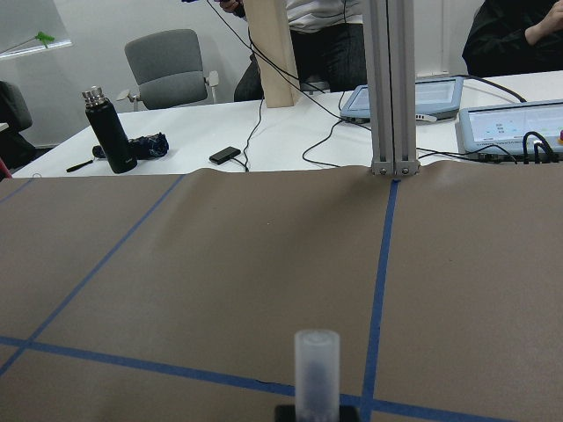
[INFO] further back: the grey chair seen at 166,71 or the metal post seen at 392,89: the grey chair
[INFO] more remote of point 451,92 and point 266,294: point 451,92
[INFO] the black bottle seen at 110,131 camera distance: 1061 millimeters
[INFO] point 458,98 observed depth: 1011 millimeters
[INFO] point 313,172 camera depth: 690 millimeters
